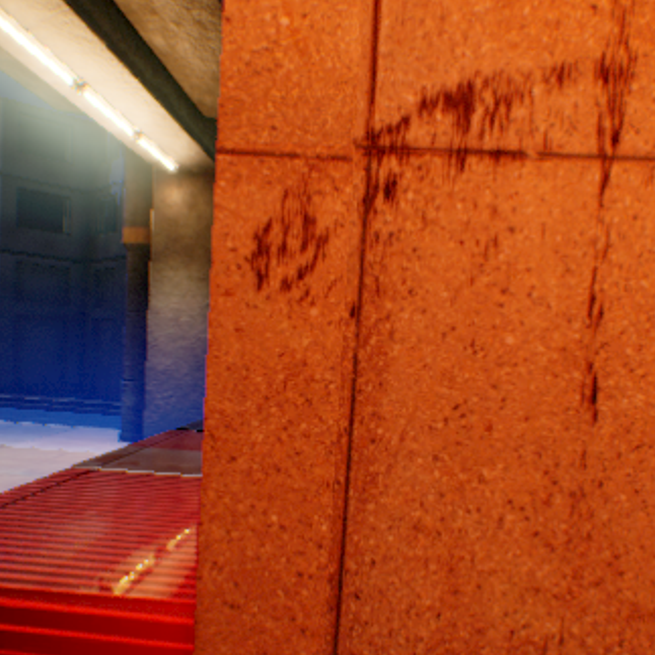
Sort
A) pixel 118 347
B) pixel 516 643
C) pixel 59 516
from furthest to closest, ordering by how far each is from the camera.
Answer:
1. pixel 118 347
2. pixel 59 516
3. pixel 516 643

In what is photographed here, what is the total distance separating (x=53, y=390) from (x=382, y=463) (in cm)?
3031

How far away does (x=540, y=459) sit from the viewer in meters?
0.93

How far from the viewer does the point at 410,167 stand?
0.96 meters

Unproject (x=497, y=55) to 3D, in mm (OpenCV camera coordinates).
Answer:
(243, -377, 956)

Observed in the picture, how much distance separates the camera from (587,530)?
915 mm

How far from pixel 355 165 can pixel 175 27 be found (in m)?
9.71

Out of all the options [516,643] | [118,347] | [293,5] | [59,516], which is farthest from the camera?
[118,347]

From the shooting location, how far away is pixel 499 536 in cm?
93

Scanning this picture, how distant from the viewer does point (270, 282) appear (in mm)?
974

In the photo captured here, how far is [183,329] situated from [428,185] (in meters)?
14.1

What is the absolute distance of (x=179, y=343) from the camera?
48.1 feet

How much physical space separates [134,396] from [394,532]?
1492cm

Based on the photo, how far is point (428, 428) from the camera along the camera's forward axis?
0.94m

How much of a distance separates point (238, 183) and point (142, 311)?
1474cm

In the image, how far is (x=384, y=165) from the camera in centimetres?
97

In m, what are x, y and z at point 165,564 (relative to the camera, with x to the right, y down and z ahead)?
(-0.34, 0.51, 1.35)

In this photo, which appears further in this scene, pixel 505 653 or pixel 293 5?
pixel 293 5

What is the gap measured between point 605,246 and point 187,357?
557 inches

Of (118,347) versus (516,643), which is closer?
(516,643)

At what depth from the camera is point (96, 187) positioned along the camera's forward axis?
29185mm

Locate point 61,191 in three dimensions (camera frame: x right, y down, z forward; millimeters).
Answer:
(-11239, -5593, 28774)
